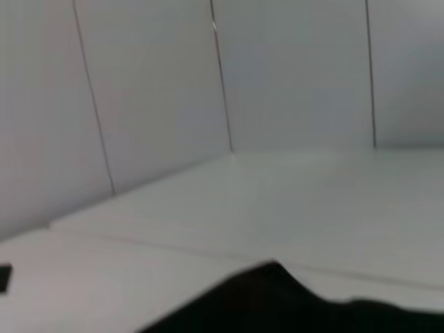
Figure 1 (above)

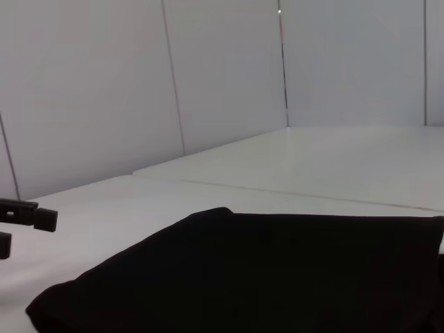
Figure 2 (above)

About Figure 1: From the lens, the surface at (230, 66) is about 1.141 metres away.
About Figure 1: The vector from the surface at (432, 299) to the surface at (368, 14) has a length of 0.713 metres.
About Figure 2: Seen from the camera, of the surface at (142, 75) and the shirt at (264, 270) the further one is the surface at (142, 75).
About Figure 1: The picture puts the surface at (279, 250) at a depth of 0.497 metres.
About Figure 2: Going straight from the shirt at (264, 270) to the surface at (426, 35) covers 0.847 metres.
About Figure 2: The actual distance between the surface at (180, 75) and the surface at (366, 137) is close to 0.472 metres.
